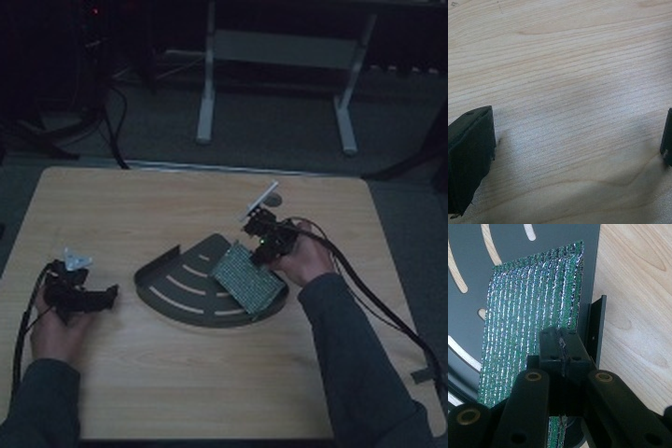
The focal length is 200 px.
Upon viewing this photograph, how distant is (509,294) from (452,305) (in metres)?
0.062

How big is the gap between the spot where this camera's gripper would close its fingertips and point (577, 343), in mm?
22

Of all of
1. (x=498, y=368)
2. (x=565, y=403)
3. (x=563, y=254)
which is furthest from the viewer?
(x=498, y=368)

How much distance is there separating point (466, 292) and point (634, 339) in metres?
0.163

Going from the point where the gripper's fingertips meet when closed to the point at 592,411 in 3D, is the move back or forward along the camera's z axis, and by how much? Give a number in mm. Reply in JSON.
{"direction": "back", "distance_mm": 41}

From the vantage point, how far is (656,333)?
20.2cm

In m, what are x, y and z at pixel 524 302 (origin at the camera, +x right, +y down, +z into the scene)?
(-0.027, -0.024, 0.147)

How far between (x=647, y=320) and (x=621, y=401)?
0.514ft

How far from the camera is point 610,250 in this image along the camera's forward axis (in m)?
0.198

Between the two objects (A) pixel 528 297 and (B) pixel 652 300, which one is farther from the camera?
(B) pixel 652 300

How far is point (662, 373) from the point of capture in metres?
0.203

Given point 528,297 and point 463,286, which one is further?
point 463,286

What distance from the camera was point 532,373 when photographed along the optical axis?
0.075 m

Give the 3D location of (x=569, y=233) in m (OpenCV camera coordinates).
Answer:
(0.008, -0.096, 0.192)

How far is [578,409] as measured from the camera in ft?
0.269

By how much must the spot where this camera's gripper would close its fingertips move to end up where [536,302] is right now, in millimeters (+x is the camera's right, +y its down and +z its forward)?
(-12, -29, 26)

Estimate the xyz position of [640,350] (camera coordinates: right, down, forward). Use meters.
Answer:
(0.075, 0.014, 0.200)

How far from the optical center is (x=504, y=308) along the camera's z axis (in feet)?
0.523

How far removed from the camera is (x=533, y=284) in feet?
0.468

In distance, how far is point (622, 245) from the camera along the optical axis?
0.199 meters

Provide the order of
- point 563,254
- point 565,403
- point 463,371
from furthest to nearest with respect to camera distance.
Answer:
point 463,371, point 563,254, point 565,403

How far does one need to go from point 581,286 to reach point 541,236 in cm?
6.0

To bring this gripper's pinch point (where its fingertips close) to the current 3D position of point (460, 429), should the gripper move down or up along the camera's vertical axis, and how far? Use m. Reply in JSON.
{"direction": "down", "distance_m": 0.018}

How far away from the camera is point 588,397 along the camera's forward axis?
74 mm

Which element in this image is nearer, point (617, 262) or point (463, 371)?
point (463, 371)

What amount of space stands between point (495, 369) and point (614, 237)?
0.163 meters

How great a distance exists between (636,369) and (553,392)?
0.140 meters
